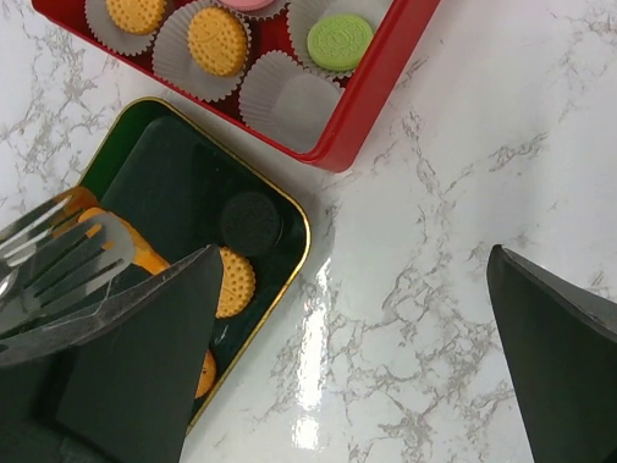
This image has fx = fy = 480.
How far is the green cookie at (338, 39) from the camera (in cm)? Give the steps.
Physical size ≈ 4.1 cm
Opposite edges: (323, 68), (351, 15)
Apparent size = √((351 − 323)² + (68 − 15)²) = 60 px
Depth = focal length × physical size ÷ apparent size = 480 × 4.1 ÷ 60 = 32.8 cm
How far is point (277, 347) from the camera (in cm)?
33.2
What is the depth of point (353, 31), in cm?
31.3
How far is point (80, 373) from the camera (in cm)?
7.5
